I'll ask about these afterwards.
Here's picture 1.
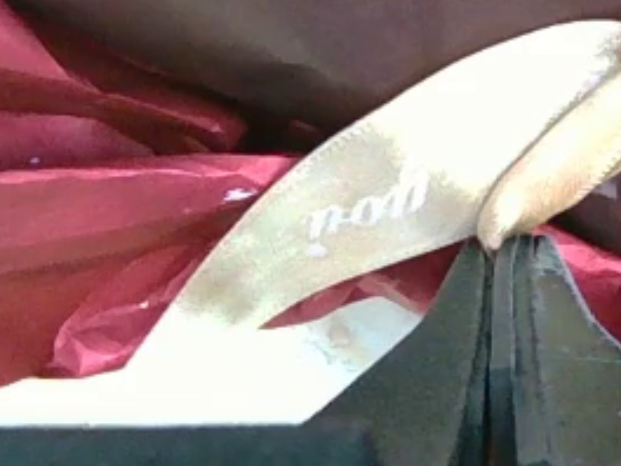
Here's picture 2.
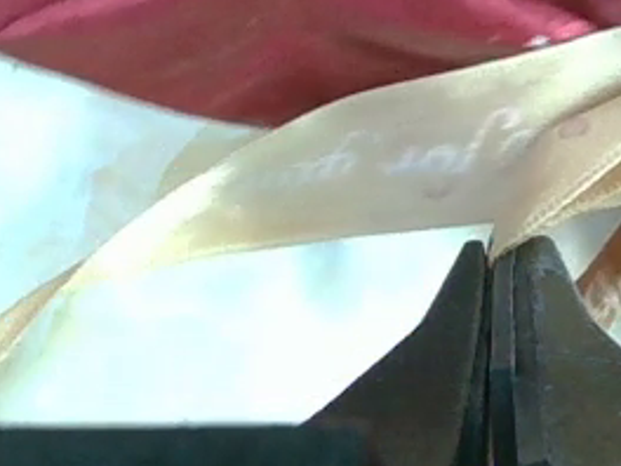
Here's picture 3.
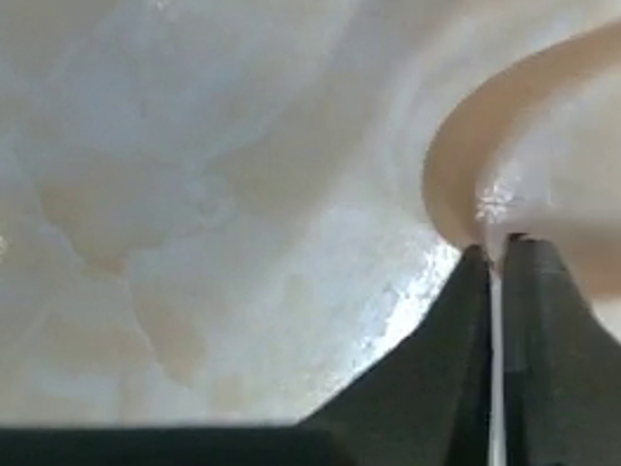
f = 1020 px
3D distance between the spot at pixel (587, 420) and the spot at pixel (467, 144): 4.3 in.
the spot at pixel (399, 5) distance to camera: 7.0 in.
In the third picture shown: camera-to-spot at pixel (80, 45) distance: 6.6 in.
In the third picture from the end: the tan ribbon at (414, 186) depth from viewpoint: 5.2 in.
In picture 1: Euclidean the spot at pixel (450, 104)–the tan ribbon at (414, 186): 0.5 in.
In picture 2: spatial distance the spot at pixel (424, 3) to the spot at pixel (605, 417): 3.6 in.
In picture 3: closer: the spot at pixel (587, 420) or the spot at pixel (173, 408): The spot at pixel (587, 420).
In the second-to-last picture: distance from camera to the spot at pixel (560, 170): 5.5 in.
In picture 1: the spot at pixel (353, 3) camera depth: 5.0 in.
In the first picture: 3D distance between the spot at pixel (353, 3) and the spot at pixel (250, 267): 1.4 in.
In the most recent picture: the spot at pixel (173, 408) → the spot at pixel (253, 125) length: 2.0 in.
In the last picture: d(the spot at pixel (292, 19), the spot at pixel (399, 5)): 0.7 in.
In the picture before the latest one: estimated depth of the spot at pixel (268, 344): 7.4 in.
